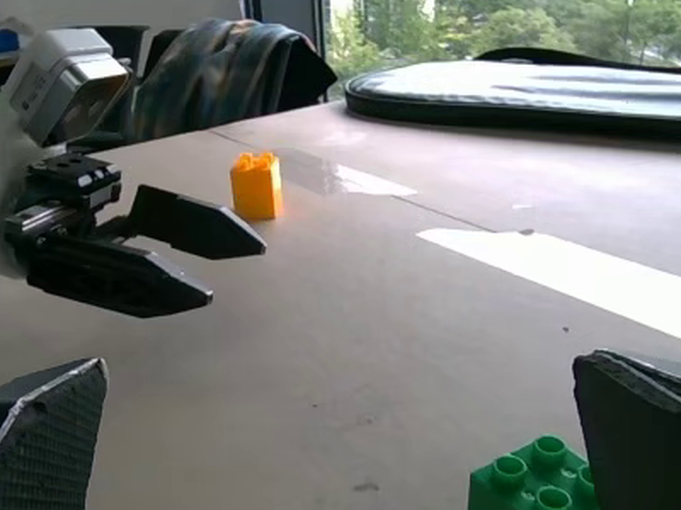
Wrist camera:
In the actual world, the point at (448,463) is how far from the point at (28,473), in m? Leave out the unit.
0.204

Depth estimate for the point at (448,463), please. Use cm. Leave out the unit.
25.2

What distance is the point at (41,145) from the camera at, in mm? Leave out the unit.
290

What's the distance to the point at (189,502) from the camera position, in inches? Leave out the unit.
9.3

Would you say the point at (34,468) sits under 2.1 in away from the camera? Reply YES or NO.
NO

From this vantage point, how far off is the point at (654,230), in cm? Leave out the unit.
44.0

